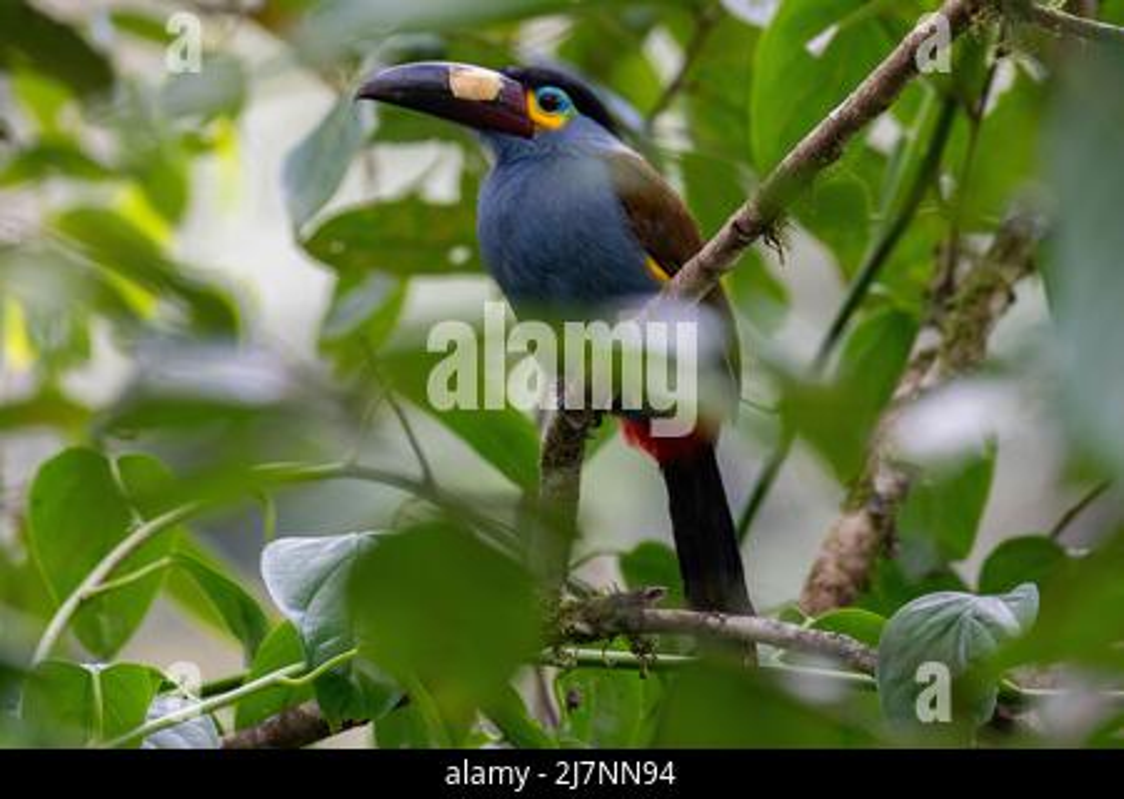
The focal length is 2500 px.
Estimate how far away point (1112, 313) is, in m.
0.655
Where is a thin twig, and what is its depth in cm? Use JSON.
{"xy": [852, 303], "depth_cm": 132.3}
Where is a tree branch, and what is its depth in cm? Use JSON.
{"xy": [920, 378], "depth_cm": 140.4}
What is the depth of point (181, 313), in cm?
73.1
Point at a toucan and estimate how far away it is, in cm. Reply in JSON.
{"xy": [588, 253], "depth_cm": 144.0}
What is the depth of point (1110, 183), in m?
0.663
